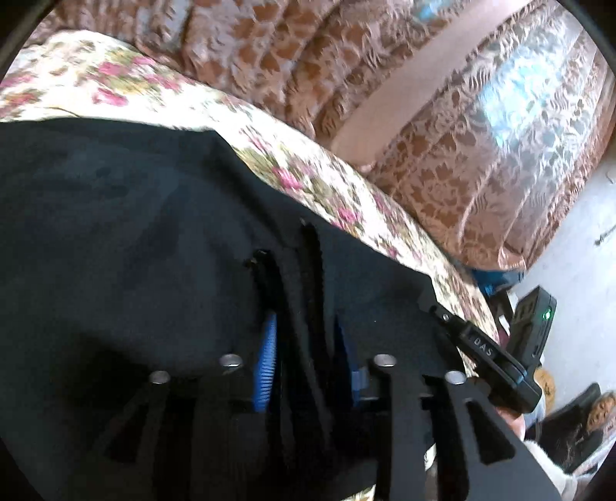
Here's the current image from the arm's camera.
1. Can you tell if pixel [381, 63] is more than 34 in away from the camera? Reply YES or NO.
NO
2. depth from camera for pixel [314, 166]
It's roughly 37.8 cm from the lens.
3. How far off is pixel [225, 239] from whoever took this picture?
Roughly 13.8 cm from the viewpoint.
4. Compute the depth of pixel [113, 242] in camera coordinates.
Looks like 9.0 cm.
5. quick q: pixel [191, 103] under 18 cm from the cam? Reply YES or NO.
NO
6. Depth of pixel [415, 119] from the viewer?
Close to 45.5 cm.
